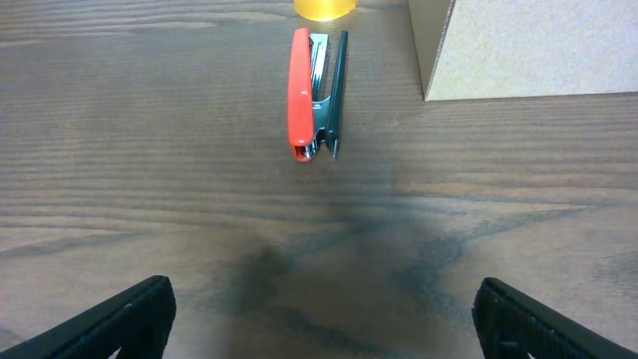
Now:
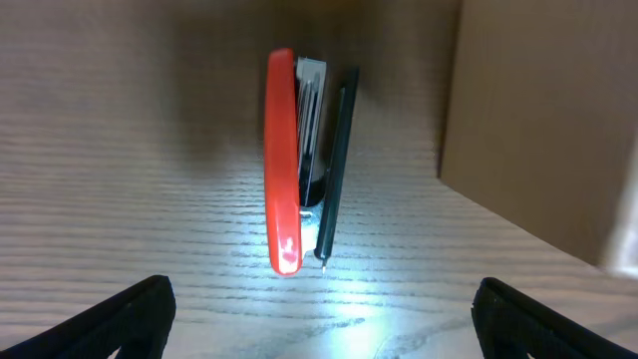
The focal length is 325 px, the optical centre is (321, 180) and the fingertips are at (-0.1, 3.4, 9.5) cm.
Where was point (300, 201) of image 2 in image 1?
[312, 96]
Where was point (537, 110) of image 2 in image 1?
out of view
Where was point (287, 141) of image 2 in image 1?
[303, 61]
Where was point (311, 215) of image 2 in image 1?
[321, 105]
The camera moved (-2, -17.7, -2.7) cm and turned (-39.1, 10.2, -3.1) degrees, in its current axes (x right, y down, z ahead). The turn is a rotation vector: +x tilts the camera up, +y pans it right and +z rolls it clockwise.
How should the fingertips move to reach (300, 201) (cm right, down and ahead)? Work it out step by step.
Same point in image 1: (312, 96)
Lens distortion: small
Corrected for the turn = (312, 96) rotated by (39.1, -10.2, 3.1) degrees = (242, -274)
Disparity in y = -274 - 201 = -475 px
Pixels from centre = -274 - 180 = -454 px
Depth = (focal length * move down - pixels from centre * move ahead) / disparity = (325 * (-17.7) - (-454) * (-2.7)) / (-475) = (-5752.5 - 1225.8) / (-475) = -6978.3 / (-475) = 14.7 cm
Right of the camera = (x - centre x) * depth / focal length = (300 - 321) * 14.7 / 325 = -0.9 cm
Down from the camera = (y - centre y) * depth / focal length = (201 - 180) * 14.7 / 325 = 0.9 cm
Offset = (right, down, depth) - fingertips = (-0.9, 0.9, 14.7) - (-0.1, 3.4, 9.5) = (-0.8, -2.5, 5.2) cm
Between the fingers? no
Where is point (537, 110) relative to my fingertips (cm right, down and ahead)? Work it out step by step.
Same point in image 1: out of view, so can't triangulate
Depth by eye ~ 10.1 cm
Right of the camera = (x - centre x) * depth / focal length = (537 - 321) * 10.1 / 325 = 6.7 cm
Down from the camera = (y - centre y) * depth / focal length = (110 - 180) * 10.1 / 325 = -2.2 cm
Offset = (right, down, depth) - fingertips = (6.7, -2.2, 10.1) - (-0.1, 3.4, 9.5) = (6.8, -5.6, 0.6) cm
Between the fingers? no
